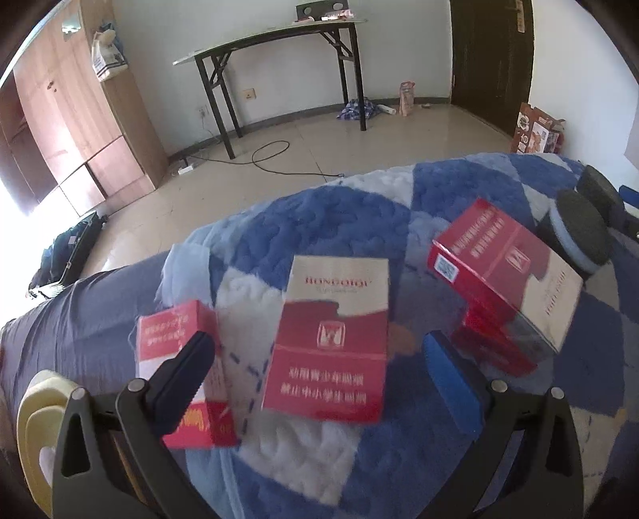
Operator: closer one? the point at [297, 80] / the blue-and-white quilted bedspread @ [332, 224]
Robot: blue-and-white quilted bedspread @ [332, 224]
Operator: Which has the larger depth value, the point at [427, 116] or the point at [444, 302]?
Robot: point at [427, 116]
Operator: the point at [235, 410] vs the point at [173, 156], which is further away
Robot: point at [173, 156]
